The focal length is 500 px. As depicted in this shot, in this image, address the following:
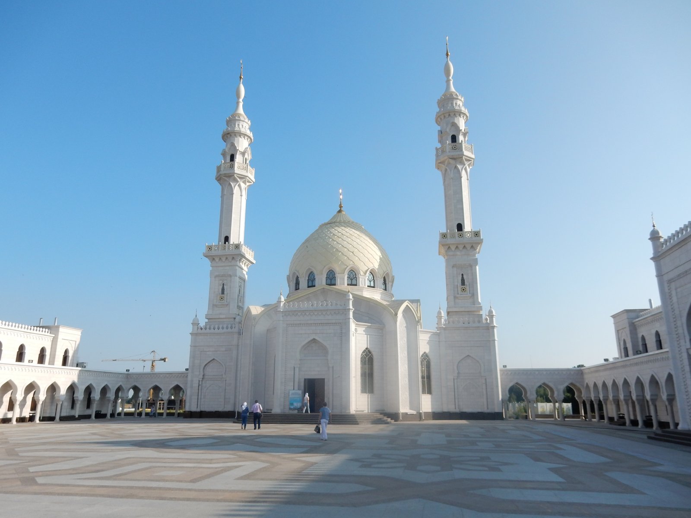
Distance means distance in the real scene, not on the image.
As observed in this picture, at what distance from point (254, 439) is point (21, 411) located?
2626 cm

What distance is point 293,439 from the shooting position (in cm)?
1758

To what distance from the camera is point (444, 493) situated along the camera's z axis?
8094 millimetres

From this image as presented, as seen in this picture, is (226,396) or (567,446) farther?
(226,396)

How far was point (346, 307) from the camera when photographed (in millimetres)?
31656

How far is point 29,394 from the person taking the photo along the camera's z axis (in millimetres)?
34625

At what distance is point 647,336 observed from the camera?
123 ft

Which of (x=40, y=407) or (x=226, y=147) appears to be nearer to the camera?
(x=40, y=407)

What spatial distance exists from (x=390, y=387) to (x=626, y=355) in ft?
69.7

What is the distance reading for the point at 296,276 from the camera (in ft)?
131

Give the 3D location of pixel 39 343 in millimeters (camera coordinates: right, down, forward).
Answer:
(-25221, 7005, 41344)

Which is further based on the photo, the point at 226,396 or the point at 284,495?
the point at 226,396

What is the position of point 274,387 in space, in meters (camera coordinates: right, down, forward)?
(-4.64, 8.37, 32.53)

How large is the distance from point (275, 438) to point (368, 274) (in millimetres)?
21798

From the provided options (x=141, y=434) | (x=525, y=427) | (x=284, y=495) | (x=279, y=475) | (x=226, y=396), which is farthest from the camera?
(x=226, y=396)

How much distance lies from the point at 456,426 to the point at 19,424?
85.8ft

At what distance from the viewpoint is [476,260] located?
3669 centimetres

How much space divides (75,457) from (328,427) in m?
14.5

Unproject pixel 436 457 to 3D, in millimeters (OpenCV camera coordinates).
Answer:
(2253, 4929, 12414)

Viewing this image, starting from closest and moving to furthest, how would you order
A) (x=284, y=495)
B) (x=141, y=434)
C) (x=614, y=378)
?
(x=284, y=495) → (x=141, y=434) → (x=614, y=378)

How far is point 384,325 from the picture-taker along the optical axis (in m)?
33.6

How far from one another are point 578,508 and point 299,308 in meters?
25.9

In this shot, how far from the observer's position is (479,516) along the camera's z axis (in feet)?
22.0
